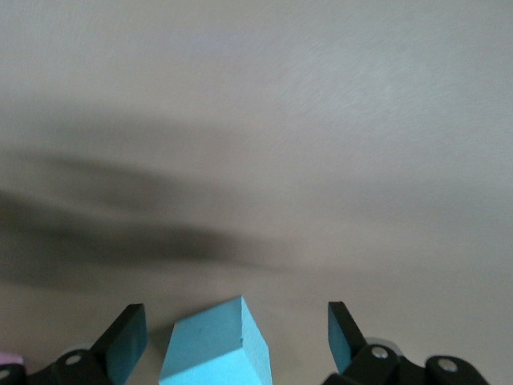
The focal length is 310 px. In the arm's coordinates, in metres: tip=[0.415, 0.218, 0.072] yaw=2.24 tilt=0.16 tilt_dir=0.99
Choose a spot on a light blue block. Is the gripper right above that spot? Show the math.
Light blue block: pixel (218, 346)
Where the gripper would land: (238, 246)
Offset right in the image ~ -0.015 m
Offset up in the image ~ -0.049 m
Image right, in the arm's axes = (cos(yaw), sin(yaw)) = (cos(2.24), sin(2.24)) = (-0.620, 0.784)
Image up, in the arm's axes = (-sin(yaw), cos(yaw)) = (-0.784, -0.620)
Move = offset right * image right + offset up * image up = -0.015 * (-0.620, 0.784) + (-0.049) * (-0.784, -0.620) = (0.048, 0.019) m
New position = tip + move = (0.415, 0.218) + (0.048, 0.019) = (0.463, 0.237) m
Distance to move = sqrt(0.048**2 + 0.019**2) = 0.052 m
Lined up (within 0.02 m)? 0.052 >= 0.02, so no
